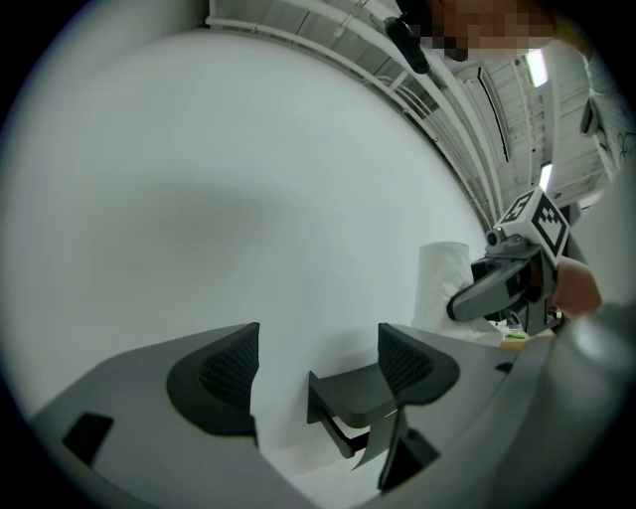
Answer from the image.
farthest of the spot at (357, 241) and the spot at (303, 203) ... spot at (357, 241)
deeper object, the spot at (360, 245) vs the spot at (374, 164) ... spot at (374, 164)
the spot at (353, 317) z-depth (centimeters) ... 18
distance from camera to the spot at (297, 302) (centimeters) ... 16
measured depth of the spot at (192, 321) (centimeters) ... 11
real distance the spot at (192, 321) to the spot at (360, 245) (centimeters) ... 22
